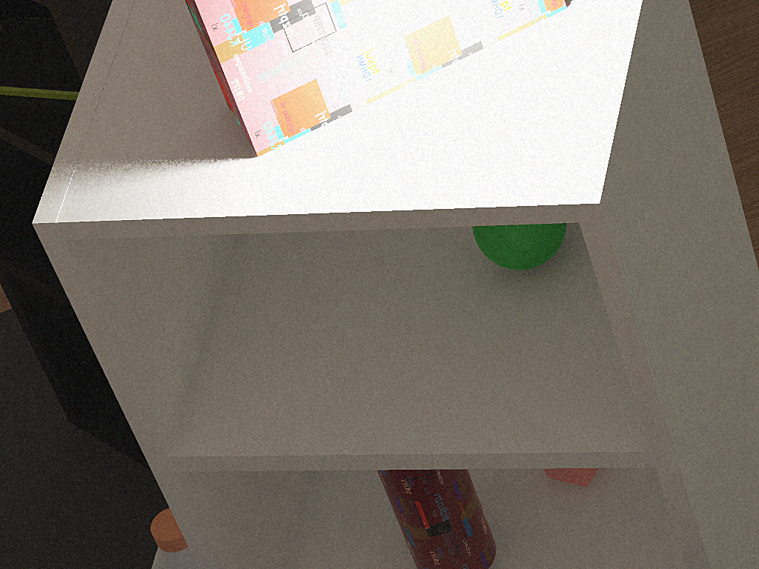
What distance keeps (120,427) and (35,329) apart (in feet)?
0.36

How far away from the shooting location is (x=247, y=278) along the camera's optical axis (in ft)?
6.67

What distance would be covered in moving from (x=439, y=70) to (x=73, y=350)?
0.80 metres

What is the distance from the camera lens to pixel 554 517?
210.8cm

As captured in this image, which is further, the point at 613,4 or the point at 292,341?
the point at 292,341

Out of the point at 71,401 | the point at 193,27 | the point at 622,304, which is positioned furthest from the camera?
the point at 71,401

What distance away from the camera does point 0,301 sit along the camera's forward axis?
4.03 m

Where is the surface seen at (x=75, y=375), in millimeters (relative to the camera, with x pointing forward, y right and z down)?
(2555, -237, 72)

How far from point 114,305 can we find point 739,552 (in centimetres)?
41.9

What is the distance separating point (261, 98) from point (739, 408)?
410mm

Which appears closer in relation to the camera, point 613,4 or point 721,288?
point 613,4

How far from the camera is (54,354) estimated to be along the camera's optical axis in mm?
2528

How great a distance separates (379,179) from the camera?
176.1 centimetres

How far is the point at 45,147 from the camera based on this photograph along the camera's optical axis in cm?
221.9

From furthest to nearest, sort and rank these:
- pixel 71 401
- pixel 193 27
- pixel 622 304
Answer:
1. pixel 71 401
2. pixel 193 27
3. pixel 622 304

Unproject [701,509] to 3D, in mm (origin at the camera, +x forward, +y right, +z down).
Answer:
(1906, 188, 131)

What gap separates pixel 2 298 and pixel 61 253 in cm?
223.0

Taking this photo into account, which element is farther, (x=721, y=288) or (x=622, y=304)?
(x=721, y=288)

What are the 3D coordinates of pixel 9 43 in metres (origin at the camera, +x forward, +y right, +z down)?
(2.292, -0.259, -0.169)

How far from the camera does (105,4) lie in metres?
2.05

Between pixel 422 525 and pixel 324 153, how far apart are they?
1.121 ft

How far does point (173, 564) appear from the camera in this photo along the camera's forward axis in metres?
2.29

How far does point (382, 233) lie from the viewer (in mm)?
2030
